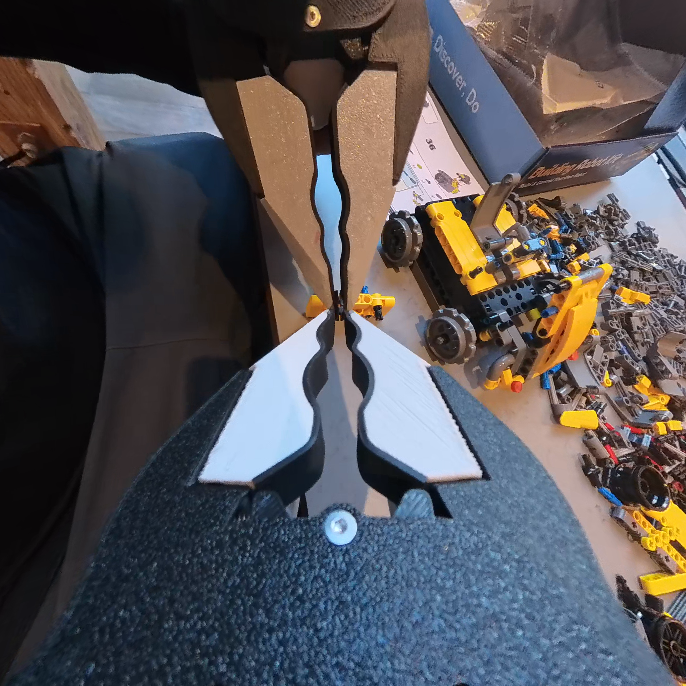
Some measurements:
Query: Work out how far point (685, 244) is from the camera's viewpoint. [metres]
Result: 0.370 m
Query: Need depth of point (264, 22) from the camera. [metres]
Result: 0.102 m
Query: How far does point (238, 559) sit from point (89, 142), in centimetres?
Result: 117.8 cm
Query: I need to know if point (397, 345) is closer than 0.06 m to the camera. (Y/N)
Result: N
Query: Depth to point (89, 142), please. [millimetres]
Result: 799 mm
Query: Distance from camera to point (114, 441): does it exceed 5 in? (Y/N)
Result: Y
